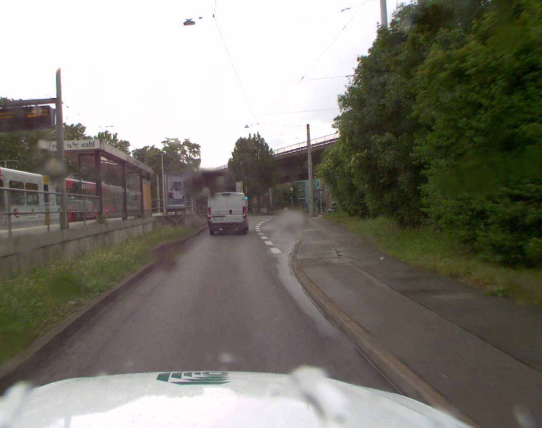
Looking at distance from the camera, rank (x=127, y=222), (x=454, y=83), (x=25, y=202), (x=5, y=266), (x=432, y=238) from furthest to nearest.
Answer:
(x=25, y=202), (x=127, y=222), (x=432, y=238), (x=454, y=83), (x=5, y=266)

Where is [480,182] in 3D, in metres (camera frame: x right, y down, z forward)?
(3.27, -0.52, 7.93)

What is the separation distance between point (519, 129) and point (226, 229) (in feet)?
58.0

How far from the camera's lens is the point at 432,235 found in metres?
12.7

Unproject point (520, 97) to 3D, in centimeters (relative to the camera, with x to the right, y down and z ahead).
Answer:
(332, -159, 680)

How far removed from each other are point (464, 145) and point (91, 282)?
22.0 feet

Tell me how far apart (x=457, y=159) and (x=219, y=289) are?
5.22 metres

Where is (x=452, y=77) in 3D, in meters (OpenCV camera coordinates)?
(2.87, -2.23, 7.88)

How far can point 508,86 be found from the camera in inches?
276

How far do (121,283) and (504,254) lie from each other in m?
6.58

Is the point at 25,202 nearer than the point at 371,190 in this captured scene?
No

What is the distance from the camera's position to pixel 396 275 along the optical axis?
8546mm

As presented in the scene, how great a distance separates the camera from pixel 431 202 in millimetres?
10621

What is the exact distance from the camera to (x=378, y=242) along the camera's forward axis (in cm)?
1409

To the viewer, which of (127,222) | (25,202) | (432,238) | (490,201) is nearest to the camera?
(490,201)

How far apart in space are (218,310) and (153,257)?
5.68 m

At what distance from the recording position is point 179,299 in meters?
7.02

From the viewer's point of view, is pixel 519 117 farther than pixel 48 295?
Yes

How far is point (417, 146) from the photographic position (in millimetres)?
10116

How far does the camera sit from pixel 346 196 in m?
27.4

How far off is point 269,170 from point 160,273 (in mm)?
57441

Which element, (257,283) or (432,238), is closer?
(257,283)

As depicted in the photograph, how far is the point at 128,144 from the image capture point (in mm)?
69278
